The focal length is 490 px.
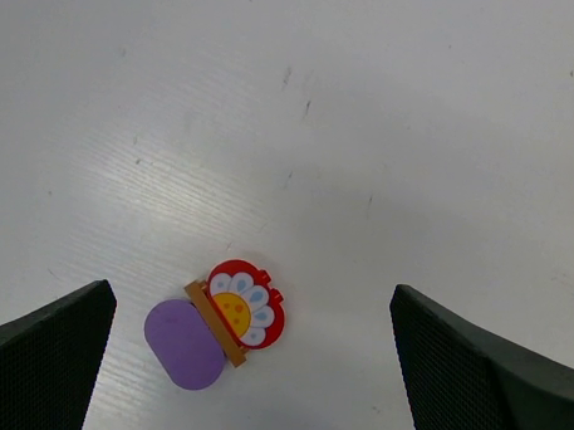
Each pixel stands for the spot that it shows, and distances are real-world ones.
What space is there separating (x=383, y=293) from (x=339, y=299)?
3.4 centimetres

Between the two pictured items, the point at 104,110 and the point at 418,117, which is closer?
the point at 104,110

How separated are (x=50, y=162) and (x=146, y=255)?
96mm

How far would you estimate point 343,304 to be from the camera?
0.37m

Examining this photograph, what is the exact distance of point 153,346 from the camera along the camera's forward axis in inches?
12.41

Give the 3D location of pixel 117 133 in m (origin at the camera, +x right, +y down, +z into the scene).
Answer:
(-0.124, -0.059, 0.356)

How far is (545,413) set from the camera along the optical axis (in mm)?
67

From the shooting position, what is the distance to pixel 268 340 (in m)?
0.33

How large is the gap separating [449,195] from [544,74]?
0.437 ft

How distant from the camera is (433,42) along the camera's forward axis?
401 mm

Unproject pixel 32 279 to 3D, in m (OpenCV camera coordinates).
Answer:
(-0.180, 0.046, 0.337)

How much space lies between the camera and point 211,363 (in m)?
0.32

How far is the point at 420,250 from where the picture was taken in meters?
0.38

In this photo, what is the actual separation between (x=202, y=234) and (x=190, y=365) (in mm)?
94

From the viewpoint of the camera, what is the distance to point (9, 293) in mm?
334

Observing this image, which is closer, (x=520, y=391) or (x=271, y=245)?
(x=520, y=391)

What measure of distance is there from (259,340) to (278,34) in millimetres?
229

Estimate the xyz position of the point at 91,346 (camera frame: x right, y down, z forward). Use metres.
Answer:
(-0.053, 0.036, 0.130)

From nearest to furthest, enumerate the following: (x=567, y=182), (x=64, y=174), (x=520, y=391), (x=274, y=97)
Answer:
(x=520, y=391), (x=64, y=174), (x=274, y=97), (x=567, y=182)

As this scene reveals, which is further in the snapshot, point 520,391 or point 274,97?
point 274,97

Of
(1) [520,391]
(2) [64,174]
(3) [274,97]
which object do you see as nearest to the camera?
(1) [520,391]

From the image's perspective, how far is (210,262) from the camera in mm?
357

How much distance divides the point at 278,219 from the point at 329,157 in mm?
62
